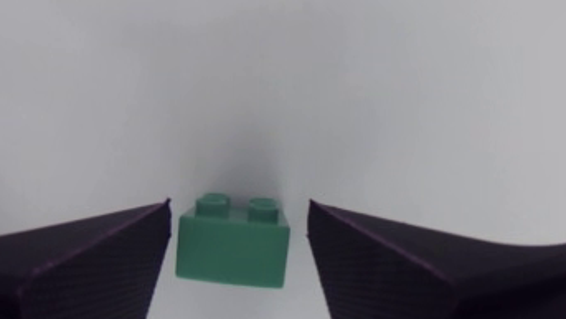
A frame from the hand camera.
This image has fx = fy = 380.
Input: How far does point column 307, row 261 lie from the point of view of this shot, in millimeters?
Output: approx. 137 millimeters
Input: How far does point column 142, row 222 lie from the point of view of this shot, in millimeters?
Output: approx. 94 millimeters
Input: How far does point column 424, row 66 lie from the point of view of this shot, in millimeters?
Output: approx. 139 millimeters
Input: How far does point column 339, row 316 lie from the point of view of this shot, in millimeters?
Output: approx. 98 millimeters
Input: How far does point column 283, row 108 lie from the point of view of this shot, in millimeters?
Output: approx. 136 millimeters
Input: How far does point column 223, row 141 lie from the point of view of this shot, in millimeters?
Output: approx. 134 millimeters
